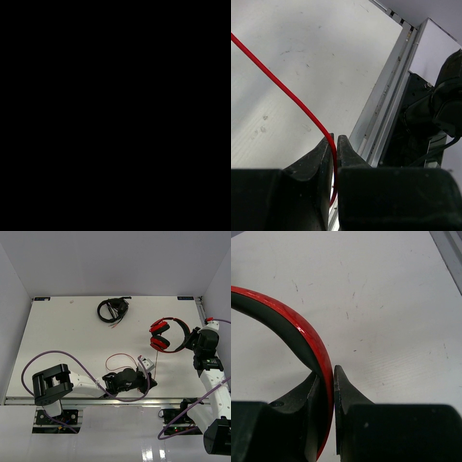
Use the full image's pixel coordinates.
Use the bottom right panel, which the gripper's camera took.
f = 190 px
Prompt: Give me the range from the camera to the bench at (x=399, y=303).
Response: around 336 millimeters

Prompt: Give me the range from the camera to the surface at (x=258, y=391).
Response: around 357 millimeters

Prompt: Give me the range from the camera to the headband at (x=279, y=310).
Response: around 104 millimeters

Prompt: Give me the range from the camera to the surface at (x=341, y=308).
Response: around 360 millimeters

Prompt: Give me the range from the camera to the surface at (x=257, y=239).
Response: around 464 millimeters

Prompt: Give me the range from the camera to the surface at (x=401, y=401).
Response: around 295 millimeters

